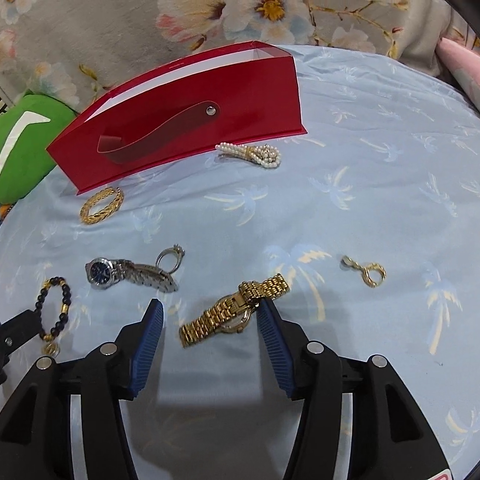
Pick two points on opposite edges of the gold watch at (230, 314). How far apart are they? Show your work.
Actual size ≈ 7.1 cm
Edges: (184, 348), (283, 277)
Size in pixels = √((283 − 184)² + (348 − 277)²) = 122 px
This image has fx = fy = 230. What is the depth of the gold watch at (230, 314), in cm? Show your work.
Distance = focal length × actual size / size in pixels = 230 × 7.1 / 122 = 13.4 cm
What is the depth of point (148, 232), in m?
0.190
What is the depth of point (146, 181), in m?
0.248
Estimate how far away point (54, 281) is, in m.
0.193
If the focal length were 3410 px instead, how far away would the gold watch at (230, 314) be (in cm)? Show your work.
Distance = focal length × actual size / size in pixels = 3410 × 7.1 / 122 = 198.5 cm
